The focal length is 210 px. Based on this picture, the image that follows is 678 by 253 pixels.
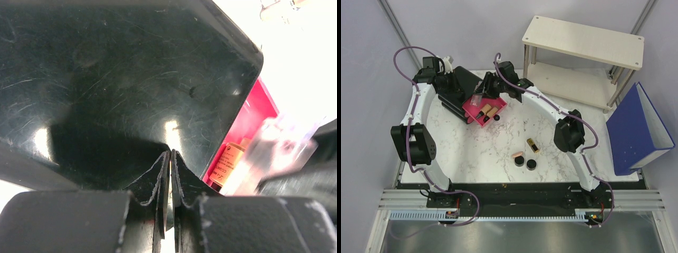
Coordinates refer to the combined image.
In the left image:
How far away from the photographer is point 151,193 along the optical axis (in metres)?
0.081

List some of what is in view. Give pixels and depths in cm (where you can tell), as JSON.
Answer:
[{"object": "pink drawer", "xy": [248, 113], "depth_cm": 26.9}, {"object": "peach tube", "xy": [230, 163], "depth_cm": 24.3}, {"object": "black box", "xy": [114, 80], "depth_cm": 14.0}, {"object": "blurred clear tube", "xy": [274, 151]}]

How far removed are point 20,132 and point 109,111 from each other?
0.172ft

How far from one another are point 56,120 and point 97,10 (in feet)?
0.240

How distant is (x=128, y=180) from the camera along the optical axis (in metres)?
0.152

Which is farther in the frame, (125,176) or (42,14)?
(125,176)

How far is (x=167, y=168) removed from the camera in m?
0.127

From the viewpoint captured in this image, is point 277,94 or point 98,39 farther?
point 277,94

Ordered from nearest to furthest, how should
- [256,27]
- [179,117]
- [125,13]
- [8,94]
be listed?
[8,94] < [125,13] < [179,117] < [256,27]

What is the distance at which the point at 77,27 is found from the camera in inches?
5.03

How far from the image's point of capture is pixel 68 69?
12.8cm

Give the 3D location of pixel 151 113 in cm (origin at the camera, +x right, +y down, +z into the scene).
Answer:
(-1.3, -0.9, 15.3)

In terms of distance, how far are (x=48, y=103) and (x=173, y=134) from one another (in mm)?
86

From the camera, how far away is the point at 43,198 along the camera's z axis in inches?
1.36

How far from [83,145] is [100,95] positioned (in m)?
0.035

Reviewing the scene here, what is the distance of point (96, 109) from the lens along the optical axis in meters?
0.138

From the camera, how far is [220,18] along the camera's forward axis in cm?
16.4

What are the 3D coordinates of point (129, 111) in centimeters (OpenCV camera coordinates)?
(-2.7, -1.0, 14.6)
